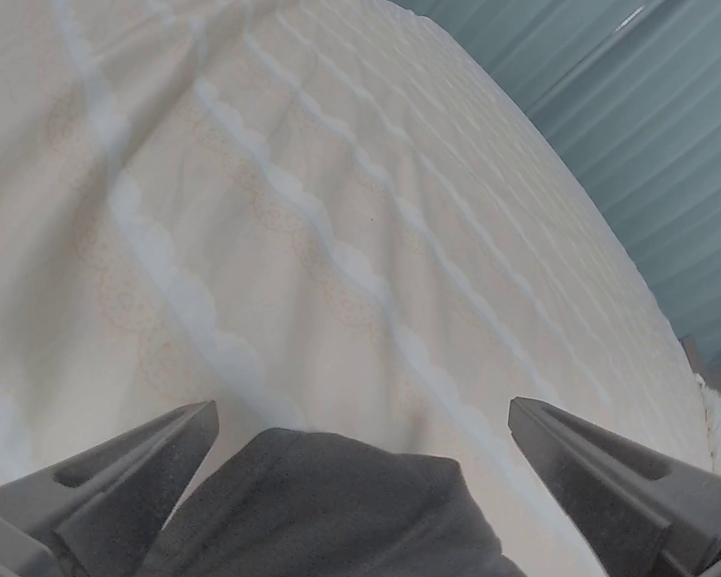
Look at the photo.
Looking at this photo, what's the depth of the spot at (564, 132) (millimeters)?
1031 mm.
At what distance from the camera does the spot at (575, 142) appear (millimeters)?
1028 mm.
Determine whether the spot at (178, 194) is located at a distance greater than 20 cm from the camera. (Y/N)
N.
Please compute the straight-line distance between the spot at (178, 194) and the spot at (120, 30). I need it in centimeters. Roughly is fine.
14 cm.
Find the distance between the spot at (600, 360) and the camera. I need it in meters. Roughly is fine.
0.31 m.
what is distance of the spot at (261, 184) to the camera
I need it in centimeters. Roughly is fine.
15 cm.
